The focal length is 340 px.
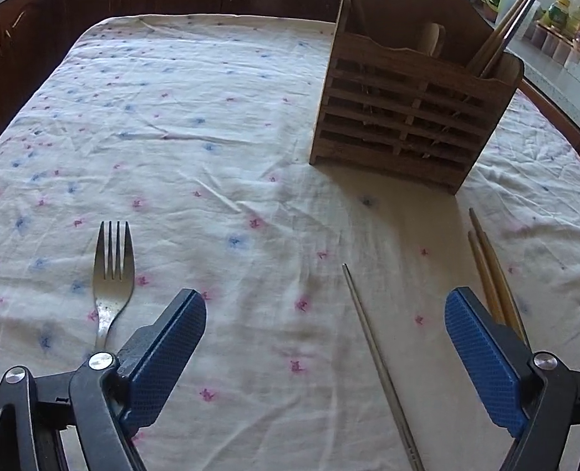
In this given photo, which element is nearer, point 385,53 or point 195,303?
point 195,303

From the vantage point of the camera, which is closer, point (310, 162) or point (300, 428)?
point (300, 428)

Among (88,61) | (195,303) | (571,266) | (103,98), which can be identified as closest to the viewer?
(195,303)

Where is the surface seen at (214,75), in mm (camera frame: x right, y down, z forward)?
(-92, -184, 363)

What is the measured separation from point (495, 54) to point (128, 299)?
323 mm

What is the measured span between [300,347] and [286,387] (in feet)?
0.08

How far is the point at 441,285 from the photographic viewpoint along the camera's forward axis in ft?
0.73

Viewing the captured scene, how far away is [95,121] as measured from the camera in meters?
0.28

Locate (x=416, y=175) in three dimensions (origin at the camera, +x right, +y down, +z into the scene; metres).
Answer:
(0.110, -0.051, 0.282)

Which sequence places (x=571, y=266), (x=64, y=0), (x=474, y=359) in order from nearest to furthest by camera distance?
1. (x=474, y=359)
2. (x=571, y=266)
3. (x=64, y=0)

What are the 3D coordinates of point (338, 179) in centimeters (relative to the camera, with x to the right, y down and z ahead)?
(4.0, -4.6, 27.7)

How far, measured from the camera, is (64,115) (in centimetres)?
28.0

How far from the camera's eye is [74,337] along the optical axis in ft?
0.53

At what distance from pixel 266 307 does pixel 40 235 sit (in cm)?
16.7

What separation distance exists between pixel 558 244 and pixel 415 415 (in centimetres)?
24.2

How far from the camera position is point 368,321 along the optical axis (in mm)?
200

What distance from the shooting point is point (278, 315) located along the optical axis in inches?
7.67

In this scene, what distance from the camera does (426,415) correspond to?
16.4 centimetres

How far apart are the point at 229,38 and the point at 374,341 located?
44.8 centimetres

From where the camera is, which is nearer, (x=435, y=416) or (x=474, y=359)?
(x=474, y=359)

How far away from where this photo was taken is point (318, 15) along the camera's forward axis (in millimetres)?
1064

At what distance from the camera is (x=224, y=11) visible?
3.375 feet
